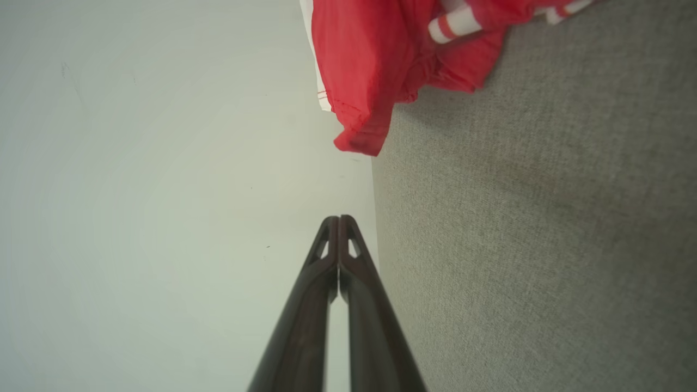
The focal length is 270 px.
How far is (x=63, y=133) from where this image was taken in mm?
421

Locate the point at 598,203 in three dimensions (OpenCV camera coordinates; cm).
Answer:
(8.4, 0.3, 8.7)

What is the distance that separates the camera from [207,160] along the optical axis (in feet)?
1.562

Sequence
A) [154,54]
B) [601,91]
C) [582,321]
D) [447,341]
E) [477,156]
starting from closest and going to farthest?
1. [601,91]
2. [582,321]
3. [477,156]
4. [447,341]
5. [154,54]

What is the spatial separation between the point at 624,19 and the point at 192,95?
1.710ft

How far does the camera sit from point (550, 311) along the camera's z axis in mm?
114

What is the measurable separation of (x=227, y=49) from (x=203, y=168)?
206mm

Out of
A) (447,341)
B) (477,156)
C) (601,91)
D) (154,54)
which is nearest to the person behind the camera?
(601,91)

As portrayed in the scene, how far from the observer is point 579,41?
3.23 inches

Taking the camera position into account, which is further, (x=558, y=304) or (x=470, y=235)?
(x=470, y=235)

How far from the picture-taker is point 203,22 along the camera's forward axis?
16.36 inches

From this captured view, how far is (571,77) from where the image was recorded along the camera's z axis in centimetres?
8.7

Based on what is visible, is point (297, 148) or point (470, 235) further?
point (297, 148)

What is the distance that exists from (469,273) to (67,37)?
0.618m

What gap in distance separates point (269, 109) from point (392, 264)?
13.30 inches

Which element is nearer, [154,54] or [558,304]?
[558,304]

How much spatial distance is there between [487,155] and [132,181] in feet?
1.837

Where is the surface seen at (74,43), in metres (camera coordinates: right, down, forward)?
(-0.420, -0.233, 0.385)

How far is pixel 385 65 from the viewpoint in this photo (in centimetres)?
9.6

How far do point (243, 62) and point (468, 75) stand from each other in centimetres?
43.7

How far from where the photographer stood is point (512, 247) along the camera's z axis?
0.128m

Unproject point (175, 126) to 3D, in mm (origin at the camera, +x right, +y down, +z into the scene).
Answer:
(-295, -118, 453)

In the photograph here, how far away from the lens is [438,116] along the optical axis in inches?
6.52
